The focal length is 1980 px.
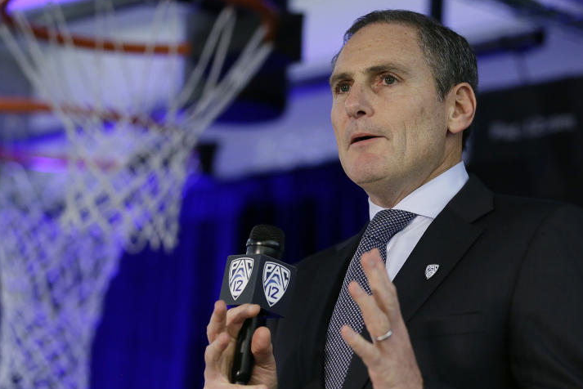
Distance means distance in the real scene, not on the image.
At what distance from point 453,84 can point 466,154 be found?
6.56 meters

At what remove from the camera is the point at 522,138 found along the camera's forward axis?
33.3ft

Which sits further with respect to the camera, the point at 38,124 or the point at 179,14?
the point at 38,124

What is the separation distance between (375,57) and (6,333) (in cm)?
847

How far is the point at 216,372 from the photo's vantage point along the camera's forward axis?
3158mm

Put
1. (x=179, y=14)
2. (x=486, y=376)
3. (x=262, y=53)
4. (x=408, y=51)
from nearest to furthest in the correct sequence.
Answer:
(x=486, y=376), (x=408, y=51), (x=262, y=53), (x=179, y=14)

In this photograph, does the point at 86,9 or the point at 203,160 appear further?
the point at 203,160

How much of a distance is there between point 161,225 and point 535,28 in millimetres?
2916

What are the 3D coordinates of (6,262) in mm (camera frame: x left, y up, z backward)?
(1665, -398, -11564)

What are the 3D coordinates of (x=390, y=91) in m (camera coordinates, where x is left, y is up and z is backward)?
(-0.18, 0.19, -3.61)

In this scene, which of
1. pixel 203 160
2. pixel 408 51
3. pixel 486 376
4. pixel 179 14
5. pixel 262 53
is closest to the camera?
pixel 486 376

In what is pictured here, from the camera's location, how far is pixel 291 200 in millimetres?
15118

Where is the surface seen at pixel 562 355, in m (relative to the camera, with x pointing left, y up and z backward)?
(-0.40, -0.24, -2.92)

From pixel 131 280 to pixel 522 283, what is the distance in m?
14.0

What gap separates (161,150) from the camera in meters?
9.73

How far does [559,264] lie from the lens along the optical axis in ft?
10.1

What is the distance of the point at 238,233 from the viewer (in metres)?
15.7

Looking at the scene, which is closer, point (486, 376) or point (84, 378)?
point (486, 376)

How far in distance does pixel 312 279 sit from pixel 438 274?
648mm

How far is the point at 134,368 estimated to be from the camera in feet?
53.9

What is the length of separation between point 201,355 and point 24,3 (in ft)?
11.7

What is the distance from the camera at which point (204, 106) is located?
31.0 feet

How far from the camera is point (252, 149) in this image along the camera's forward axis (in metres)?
15.6
